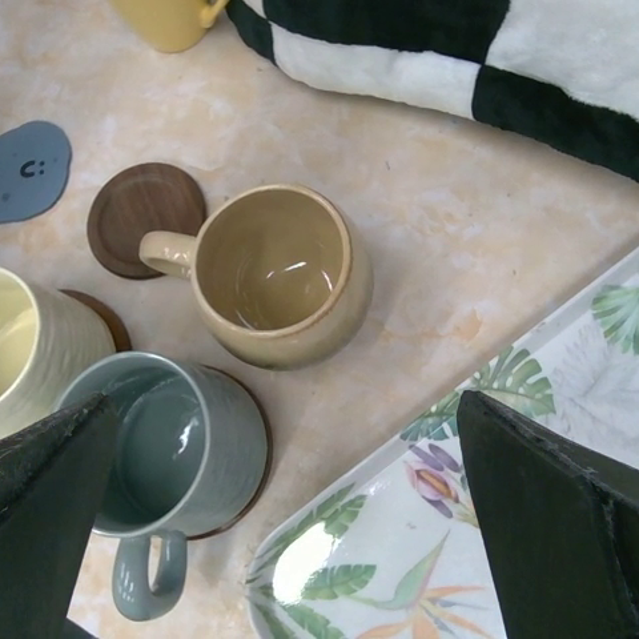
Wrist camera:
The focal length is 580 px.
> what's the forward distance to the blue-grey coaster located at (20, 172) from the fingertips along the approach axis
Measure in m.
0.30 meters.
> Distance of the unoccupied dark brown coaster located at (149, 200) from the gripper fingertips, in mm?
307 millimeters.
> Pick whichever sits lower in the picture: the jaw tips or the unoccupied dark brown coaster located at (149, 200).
The jaw tips.
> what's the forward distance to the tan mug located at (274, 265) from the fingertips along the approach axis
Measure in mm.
186 millimeters.
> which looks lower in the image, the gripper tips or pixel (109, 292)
The gripper tips.
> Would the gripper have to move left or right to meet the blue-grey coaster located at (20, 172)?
Left.
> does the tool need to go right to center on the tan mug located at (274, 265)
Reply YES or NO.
NO.
